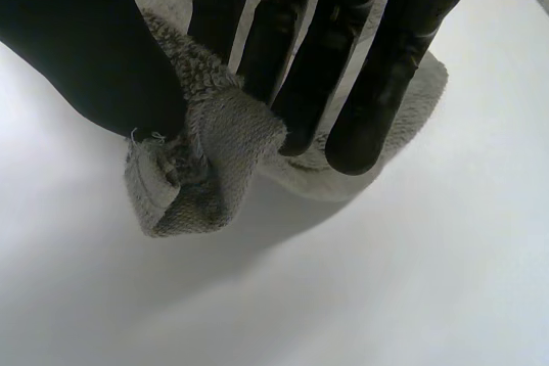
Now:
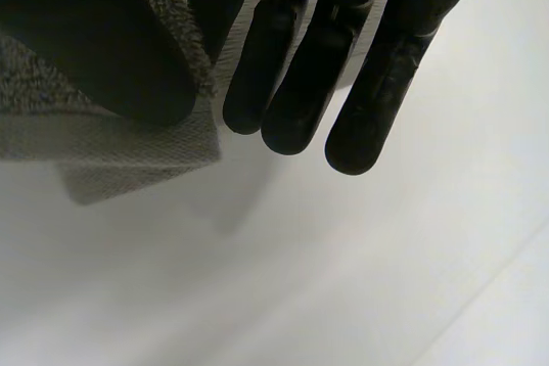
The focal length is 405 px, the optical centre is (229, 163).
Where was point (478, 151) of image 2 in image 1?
[511, 235]
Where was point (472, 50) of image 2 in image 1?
[485, 138]
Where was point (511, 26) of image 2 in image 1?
[518, 109]
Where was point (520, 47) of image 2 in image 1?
[532, 128]
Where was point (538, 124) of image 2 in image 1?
out of view
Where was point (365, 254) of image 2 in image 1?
[415, 353]
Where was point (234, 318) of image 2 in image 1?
out of view
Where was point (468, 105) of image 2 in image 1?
[492, 191]
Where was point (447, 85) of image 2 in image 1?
[467, 175]
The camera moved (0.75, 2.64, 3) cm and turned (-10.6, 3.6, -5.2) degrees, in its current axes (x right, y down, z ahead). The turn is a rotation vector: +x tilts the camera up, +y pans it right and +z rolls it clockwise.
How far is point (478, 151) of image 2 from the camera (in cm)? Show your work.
Match in image 1: (511, 235)
Lens distortion: small
With the camera's turn undone = (511, 235) rotated by (10.6, -3.6, 5.2) degrees = (466, 181)
Disparity in y = 181 - 151 = 30 px
Pixels from centre = 181 - 163 = 18 px
Depth = (focal length × move down - pixels from centre × move ahead) / disparity = (405 × 2.64 - 18 × 3) / 30 = (1069.2 - 54) / 30 = 1015.2 / 30 = 33.8 cm
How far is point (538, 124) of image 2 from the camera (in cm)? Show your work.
Match in image 1: out of view, so can't triangulate
Depth ≈ 37.2 cm
